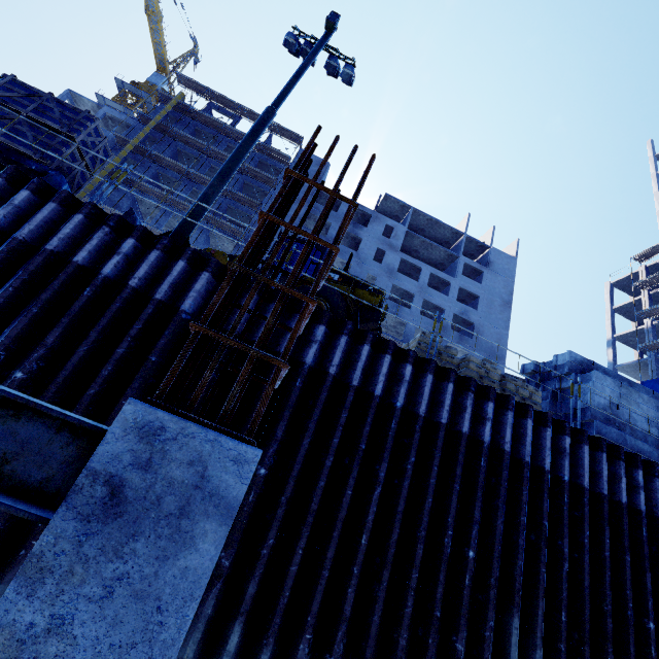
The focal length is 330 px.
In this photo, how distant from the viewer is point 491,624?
5539 mm

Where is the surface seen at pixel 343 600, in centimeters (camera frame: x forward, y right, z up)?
(512, 22, -422)

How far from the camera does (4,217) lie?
5805 millimetres

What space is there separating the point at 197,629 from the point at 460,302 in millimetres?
43976

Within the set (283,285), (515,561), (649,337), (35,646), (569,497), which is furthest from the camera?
(649,337)

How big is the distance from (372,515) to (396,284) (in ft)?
111

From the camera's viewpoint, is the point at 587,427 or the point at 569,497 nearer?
the point at 569,497

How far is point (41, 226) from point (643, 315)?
4687 centimetres

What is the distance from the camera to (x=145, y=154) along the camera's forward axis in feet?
112

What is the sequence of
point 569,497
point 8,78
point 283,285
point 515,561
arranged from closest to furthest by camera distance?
point 283,285 < point 515,561 < point 569,497 < point 8,78

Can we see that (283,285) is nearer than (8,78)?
Yes

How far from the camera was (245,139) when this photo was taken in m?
8.86

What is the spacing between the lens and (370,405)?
6.37 meters

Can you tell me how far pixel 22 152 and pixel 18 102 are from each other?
1.52 meters

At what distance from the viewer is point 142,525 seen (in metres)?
1.24

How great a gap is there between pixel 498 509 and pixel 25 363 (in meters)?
8.54

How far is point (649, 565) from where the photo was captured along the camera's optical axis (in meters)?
6.72

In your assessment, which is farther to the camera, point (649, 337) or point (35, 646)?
point (649, 337)

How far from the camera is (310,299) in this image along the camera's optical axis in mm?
1822

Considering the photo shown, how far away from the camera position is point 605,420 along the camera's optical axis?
871 cm

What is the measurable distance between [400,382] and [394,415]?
2.28 ft

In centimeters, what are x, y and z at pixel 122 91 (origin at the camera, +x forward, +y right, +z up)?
(5025, -3164, 3635)

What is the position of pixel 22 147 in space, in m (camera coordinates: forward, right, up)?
(7.30, -6.81, 4.03)
